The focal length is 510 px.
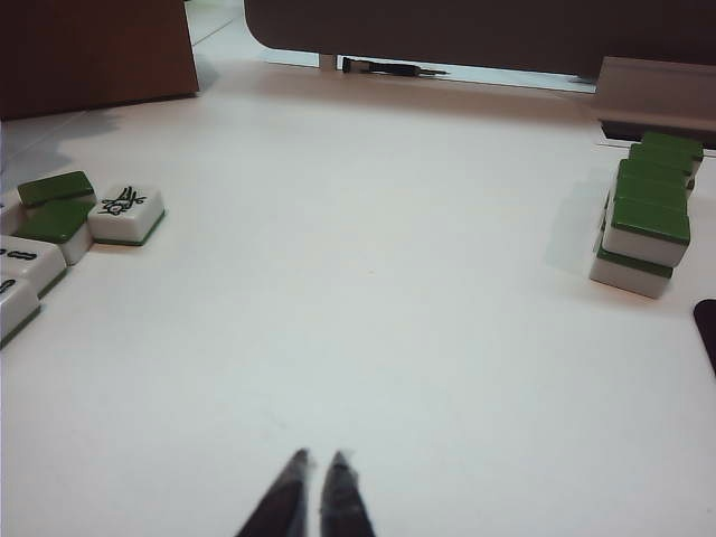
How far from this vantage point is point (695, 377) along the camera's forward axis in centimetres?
27.1

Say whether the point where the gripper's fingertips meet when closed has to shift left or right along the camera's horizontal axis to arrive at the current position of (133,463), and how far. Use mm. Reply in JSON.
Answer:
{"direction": "left", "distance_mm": 91}

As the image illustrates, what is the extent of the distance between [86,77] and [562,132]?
48.1 cm

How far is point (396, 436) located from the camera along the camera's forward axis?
0.23 m

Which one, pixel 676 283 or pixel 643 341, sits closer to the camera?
pixel 643 341

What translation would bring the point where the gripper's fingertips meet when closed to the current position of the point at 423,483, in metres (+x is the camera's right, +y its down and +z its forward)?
(0.033, 0.053, 0.123)

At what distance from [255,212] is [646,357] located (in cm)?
27.6

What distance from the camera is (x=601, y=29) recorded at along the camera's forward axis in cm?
56.5

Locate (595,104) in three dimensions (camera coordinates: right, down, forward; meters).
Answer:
(0.262, -0.190, 0.586)

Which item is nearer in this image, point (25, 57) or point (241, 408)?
point (241, 408)

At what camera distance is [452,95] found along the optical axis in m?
0.60

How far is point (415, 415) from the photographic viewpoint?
0.24m

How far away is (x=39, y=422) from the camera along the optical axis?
0.768 feet

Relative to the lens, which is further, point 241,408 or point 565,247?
point 565,247

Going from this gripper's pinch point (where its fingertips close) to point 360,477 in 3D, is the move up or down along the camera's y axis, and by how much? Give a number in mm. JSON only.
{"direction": "down", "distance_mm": 51}

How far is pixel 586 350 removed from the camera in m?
0.28

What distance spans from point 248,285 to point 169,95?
1.158 ft

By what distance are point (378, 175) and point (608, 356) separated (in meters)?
0.24

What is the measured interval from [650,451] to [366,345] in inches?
5.69

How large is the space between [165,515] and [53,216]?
0.730 feet

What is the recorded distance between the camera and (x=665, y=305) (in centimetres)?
31.7

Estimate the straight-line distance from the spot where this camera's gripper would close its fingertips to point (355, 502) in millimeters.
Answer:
128

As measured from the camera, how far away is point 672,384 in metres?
0.27

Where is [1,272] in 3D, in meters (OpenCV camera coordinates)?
(-0.205, 0.001, 0.285)

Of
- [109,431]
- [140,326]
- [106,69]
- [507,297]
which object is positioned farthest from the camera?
[106,69]

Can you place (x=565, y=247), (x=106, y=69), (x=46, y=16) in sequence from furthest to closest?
(x=106, y=69), (x=46, y=16), (x=565, y=247)

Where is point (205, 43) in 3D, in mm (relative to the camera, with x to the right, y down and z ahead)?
(-234, -327, 737)
